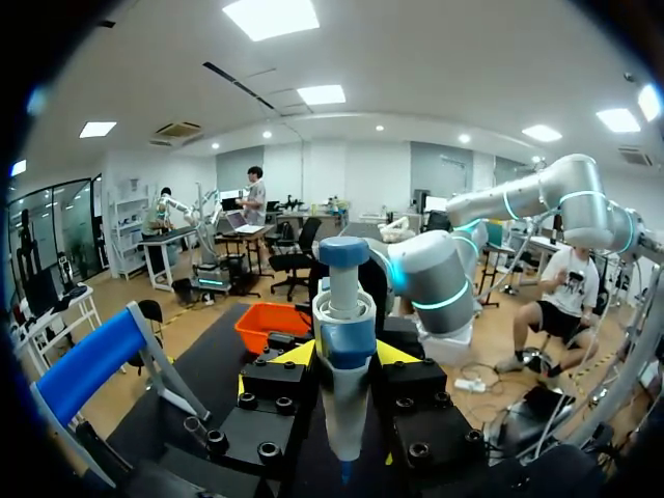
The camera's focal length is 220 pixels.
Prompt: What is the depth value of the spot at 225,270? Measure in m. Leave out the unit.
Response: 2.39

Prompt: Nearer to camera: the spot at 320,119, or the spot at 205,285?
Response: spot at 205,285

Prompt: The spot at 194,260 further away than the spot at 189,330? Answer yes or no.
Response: yes

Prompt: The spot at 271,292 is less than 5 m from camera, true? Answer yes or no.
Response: yes

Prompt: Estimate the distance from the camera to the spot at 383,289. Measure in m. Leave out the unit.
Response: 0.19

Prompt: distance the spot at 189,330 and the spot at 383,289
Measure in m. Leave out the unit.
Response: 2.27

